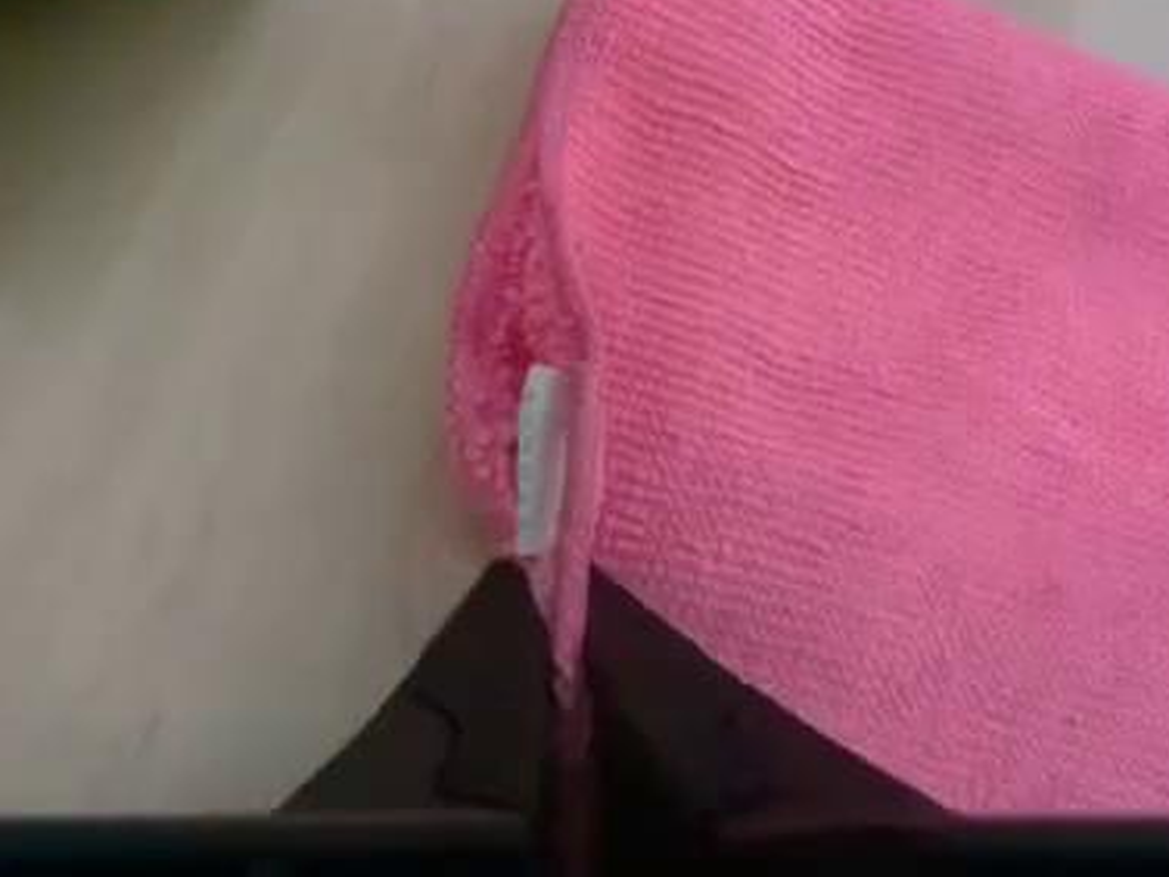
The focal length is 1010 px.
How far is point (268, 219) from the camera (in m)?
0.115
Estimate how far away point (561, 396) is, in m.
0.106
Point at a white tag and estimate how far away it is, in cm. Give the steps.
Position in the image: (542, 408)
Edge pixels: (535, 556), (546, 369)
Span in the image = √((546 − 535)² + (556 − 369)²) = 187 px
Physical span ≈ 2.0 cm
Distance from the camera = focal length × physical span ÷ span in the image = 1010 × 2.0 ÷ 187 = 10.8 cm
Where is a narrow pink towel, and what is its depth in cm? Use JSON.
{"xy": [1005, 334], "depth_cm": 12.4}
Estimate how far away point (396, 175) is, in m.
0.120
